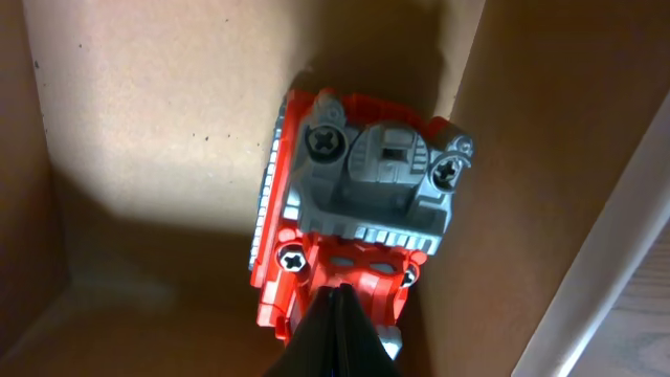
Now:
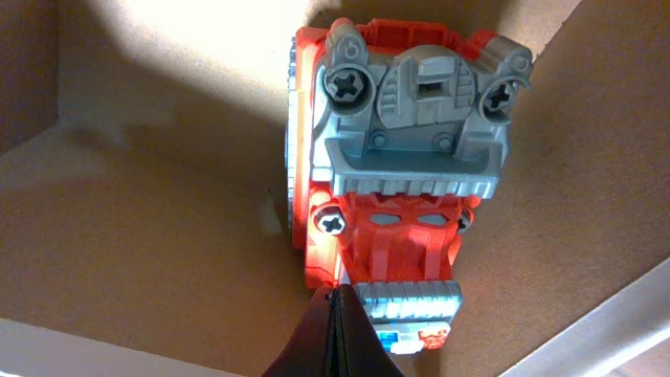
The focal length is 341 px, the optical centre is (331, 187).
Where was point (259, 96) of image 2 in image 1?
[230, 221]
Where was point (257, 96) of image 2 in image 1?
[229, 221]
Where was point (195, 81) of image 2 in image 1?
[175, 223]
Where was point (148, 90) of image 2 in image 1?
[139, 240]
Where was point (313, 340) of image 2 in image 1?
on the gripper
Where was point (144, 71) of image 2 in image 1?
[133, 226]
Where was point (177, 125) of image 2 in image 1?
[169, 261]
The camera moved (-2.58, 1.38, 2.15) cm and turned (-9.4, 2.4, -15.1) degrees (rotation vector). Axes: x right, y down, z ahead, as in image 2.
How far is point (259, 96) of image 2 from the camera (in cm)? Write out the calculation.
In image 1: (230, 221)
Lens distortion: small
Corrected for the turn = (230, 221) rotated by (9.4, -2.4, 15.1) degrees = (216, 136)
Shift in x = 216 - 259 = -43 px
Pixels from centre = 216 - 331 = -115 px
Depth = (focal length * move right - pixels from centre * move ahead) / shift = (341 * (-2.58) - (-115) * 2.15) / (-43) = (-879.78 - (-247.25)) / (-43) = -632.53 / (-43) = 14.7 cm
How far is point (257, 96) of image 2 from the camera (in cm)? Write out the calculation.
In image 1: (229, 221)
Lens distortion: small
Corrected for the turn = (229, 221) rotated by (9.4, -2.4, 15.1) degrees = (215, 135)
Shift in x = 215 - 257 = -42 px
Pixels from centre = 215 - 331 = -116 px
Depth = (focal length * move right - pixels from centre * move ahead) / shift = (341 * (-2.58) - (-116) * 2.15) / (-42) = (-879.78 - (-249.4)) / (-42) = -630.38 / (-42) = 15.0 cm
